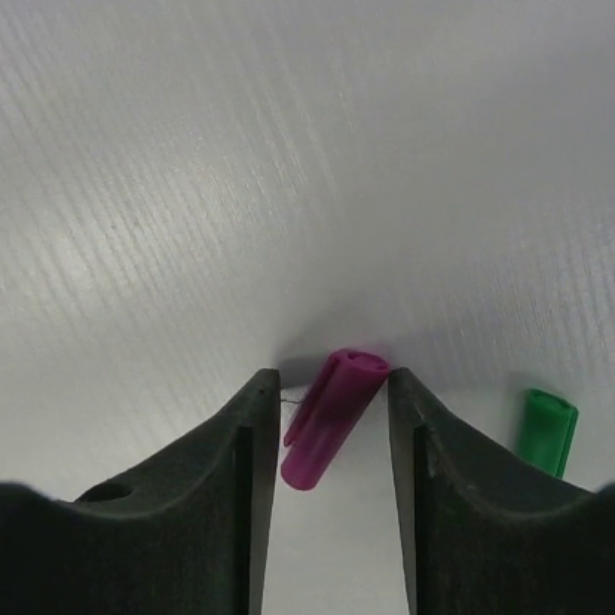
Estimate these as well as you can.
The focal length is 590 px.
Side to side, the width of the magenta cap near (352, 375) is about 1.4 cm.
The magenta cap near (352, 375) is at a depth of 14.3 cm.
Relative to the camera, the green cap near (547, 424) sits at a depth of 14.3 cm.
